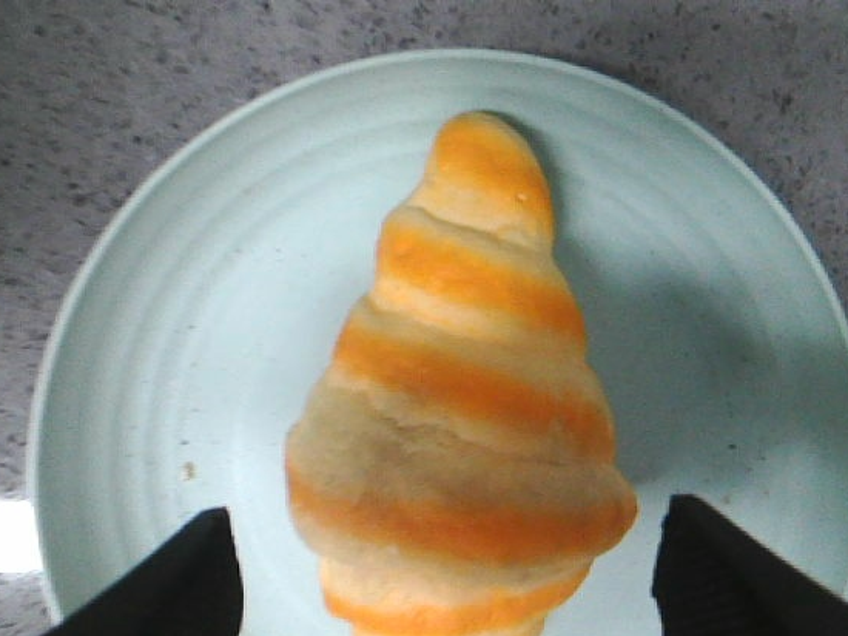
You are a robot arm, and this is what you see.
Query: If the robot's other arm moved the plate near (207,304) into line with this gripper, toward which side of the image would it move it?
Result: right
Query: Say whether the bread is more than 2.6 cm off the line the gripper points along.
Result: no
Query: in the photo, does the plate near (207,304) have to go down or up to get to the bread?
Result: down
